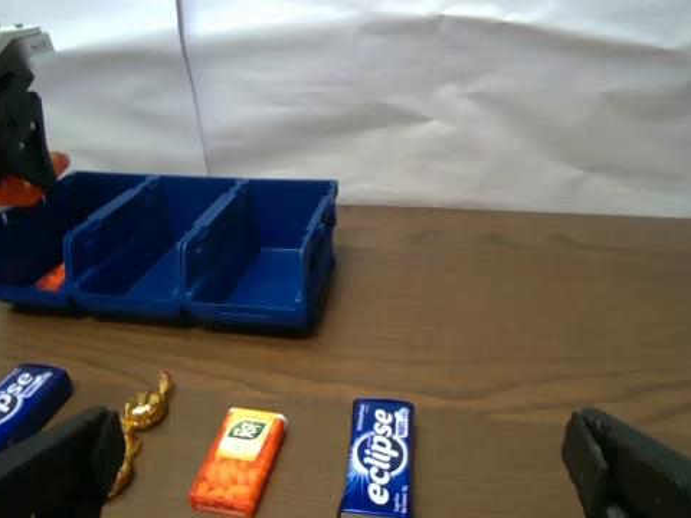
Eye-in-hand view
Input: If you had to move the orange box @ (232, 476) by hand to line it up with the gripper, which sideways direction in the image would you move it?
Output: Right
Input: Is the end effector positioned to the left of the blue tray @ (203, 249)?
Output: No
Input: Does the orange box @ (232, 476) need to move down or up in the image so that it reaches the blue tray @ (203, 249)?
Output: Up
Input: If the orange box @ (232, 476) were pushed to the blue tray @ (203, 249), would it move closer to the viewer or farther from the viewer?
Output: Farther
